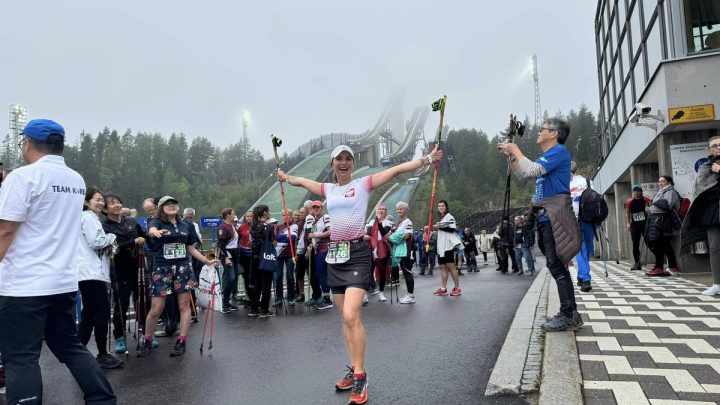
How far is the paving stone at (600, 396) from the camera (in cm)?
305.2
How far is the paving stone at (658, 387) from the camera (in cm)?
306.8
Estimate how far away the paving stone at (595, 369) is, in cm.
349.8
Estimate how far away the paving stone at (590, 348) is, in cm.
412.9
